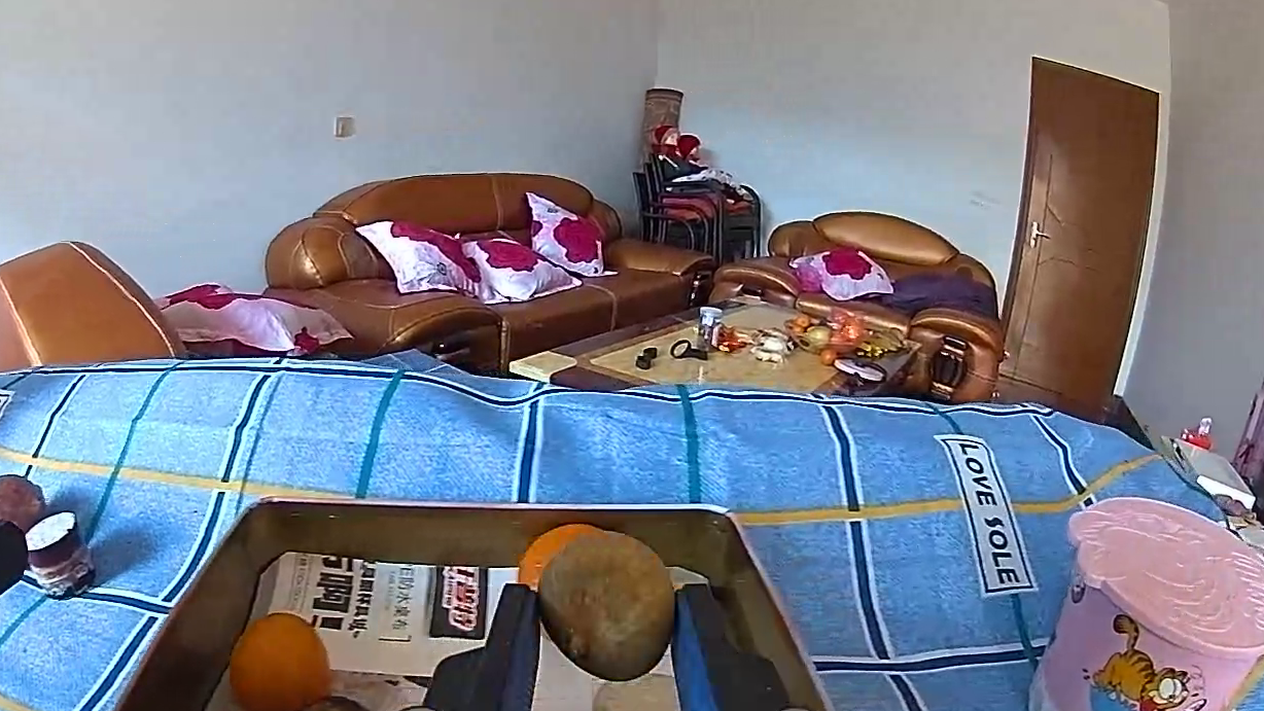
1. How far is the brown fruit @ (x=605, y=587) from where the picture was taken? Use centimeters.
11.2 cm
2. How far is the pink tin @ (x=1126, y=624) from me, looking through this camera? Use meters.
0.147 m
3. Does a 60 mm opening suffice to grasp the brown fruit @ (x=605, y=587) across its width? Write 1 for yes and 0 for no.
1
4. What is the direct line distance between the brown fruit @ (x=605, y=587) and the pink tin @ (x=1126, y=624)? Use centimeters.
17.9 cm
